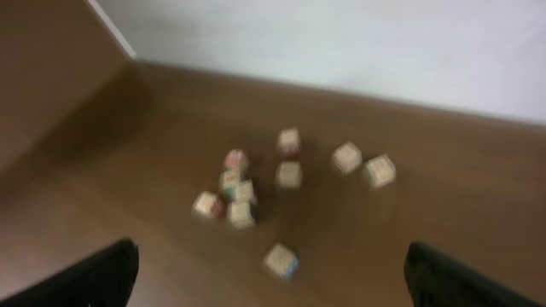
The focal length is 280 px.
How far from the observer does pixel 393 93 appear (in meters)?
0.535

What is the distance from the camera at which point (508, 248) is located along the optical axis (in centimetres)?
34.9

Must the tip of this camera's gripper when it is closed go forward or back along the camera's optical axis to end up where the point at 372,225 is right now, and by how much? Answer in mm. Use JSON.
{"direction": "forward", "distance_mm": 315}

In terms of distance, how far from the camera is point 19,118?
76.5 cm

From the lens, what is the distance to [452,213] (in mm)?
393

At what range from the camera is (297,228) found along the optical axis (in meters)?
0.435

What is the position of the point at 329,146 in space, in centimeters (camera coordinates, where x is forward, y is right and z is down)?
(52.8, 11.3, -1.2)

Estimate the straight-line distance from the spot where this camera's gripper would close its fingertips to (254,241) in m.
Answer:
0.361

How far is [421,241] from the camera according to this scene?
1.245 ft

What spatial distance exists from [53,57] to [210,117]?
54.2 cm

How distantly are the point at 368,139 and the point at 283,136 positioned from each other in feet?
0.523

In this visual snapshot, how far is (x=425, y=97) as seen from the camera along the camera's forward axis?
0.506 meters

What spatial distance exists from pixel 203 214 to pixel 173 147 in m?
0.210

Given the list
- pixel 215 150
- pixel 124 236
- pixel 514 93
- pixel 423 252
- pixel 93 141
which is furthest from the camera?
pixel 93 141

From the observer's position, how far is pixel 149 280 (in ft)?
1.439

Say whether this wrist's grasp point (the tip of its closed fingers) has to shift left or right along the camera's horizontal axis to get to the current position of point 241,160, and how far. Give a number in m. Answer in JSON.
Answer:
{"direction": "left", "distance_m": 0.054}

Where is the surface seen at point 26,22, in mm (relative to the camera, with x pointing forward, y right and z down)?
(739, -655, -349)

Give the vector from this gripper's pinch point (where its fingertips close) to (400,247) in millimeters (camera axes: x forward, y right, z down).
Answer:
(286, 180, 97)

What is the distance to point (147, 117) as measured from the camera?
741 mm

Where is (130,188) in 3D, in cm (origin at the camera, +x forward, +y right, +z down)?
(58.3, -29.5, 7.5)

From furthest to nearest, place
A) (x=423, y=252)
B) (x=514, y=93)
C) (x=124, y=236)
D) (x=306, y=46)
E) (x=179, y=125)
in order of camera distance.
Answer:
(x=179, y=125), (x=306, y=46), (x=124, y=236), (x=514, y=93), (x=423, y=252)

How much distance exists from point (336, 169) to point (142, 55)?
800 mm

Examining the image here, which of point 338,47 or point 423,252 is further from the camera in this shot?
point 338,47

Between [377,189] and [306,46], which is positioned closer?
[377,189]

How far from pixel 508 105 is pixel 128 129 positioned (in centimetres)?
81.0

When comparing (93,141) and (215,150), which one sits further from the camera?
(93,141)

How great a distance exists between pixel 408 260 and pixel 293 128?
49.7 cm
